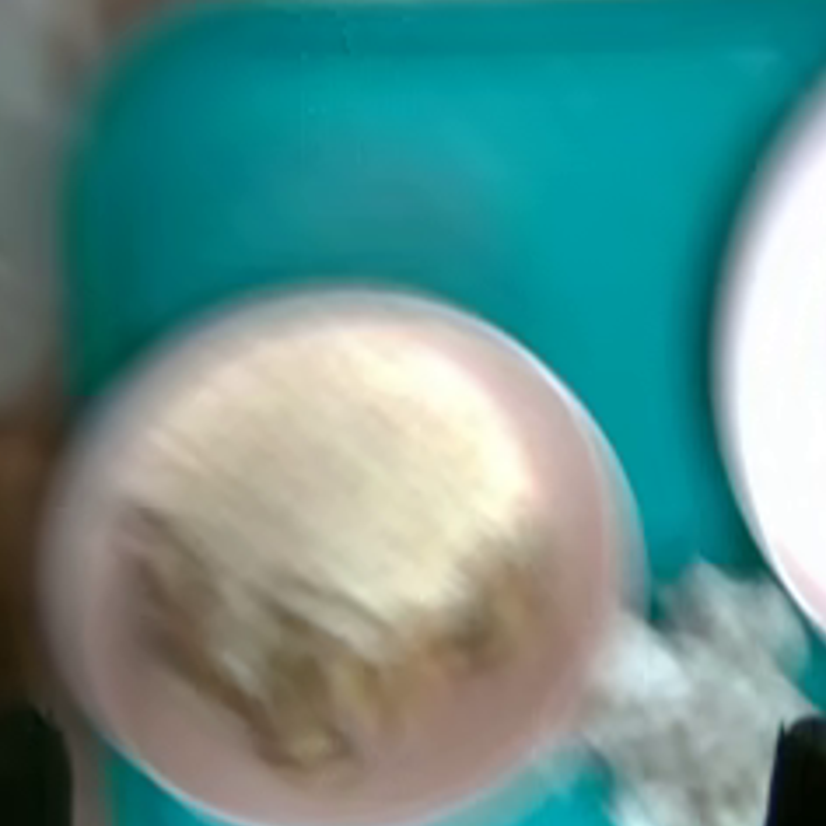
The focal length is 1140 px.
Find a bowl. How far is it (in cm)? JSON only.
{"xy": [477, 736], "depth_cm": 26.2}
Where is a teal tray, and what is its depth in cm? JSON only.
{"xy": [477, 145], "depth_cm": 27.8}
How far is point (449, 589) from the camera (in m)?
0.269
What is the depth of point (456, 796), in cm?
25.3
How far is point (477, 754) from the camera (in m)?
0.259
